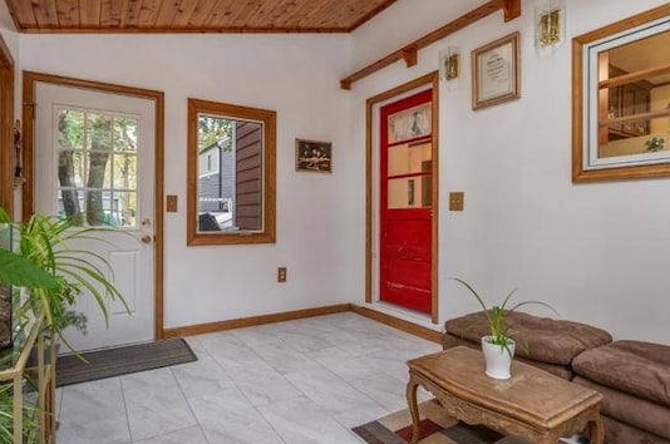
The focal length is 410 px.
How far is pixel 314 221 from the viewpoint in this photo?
4.14 metres

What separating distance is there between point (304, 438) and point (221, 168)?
2612 mm

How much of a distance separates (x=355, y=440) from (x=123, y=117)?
114 inches

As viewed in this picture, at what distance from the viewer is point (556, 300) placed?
2521mm

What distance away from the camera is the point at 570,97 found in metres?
2.47

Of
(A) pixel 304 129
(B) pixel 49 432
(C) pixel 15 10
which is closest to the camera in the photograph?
(B) pixel 49 432

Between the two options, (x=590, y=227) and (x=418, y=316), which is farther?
(x=418, y=316)

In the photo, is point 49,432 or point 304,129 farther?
point 304,129

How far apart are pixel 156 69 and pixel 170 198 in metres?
1.05

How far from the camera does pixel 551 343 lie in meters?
1.96

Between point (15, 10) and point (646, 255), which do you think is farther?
point (15, 10)

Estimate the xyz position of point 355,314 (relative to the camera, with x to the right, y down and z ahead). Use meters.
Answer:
(0.21, 0.96, 4.18)

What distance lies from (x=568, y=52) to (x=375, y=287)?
8.28 ft

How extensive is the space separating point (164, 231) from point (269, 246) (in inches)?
37.6

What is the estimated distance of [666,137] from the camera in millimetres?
2120

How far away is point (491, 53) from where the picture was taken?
9.61 feet

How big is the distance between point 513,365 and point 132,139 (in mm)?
3094

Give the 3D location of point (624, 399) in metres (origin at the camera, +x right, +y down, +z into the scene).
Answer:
(1.18, 0.73, 1.66)

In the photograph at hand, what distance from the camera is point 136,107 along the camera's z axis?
323 cm

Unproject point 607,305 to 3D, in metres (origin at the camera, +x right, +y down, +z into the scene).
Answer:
(1.53, 0.47, 2.29)

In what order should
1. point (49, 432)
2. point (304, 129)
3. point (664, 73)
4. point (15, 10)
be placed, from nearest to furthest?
1. point (49, 432)
2. point (664, 73)
3. point (15, 10)
4. point (304, 129)

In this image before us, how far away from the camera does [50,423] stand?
1.65m

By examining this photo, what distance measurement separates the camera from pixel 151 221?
10.7ft
